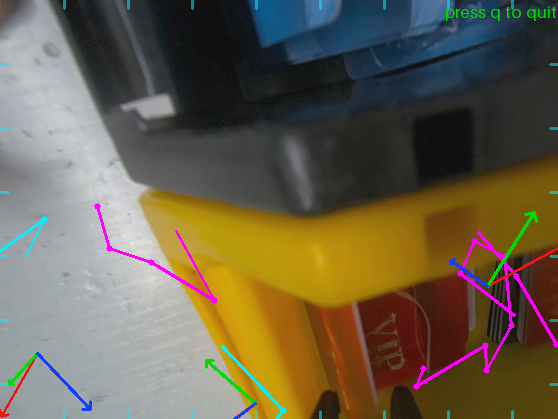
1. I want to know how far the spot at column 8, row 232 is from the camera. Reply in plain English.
Roughly 0.123 m from the viewpoint.
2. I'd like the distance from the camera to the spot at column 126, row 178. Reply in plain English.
About 0.117 m from the camera.
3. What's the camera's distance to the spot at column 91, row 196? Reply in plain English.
It's roughly 0.120 m from the lens.
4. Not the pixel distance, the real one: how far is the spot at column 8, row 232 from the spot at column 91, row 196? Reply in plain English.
Roughly 0.029 m in a straight line.
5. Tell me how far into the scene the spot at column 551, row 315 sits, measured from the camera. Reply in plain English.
It's about 0.109 m away.
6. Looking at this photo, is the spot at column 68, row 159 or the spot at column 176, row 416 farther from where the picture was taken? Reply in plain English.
The spot at column 176, row 416 lies farther out.
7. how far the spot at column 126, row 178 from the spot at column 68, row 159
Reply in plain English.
Estimated: 0.017 m.
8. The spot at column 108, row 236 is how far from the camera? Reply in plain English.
The spot at column 108, row 236 sits about 0.124 m away.
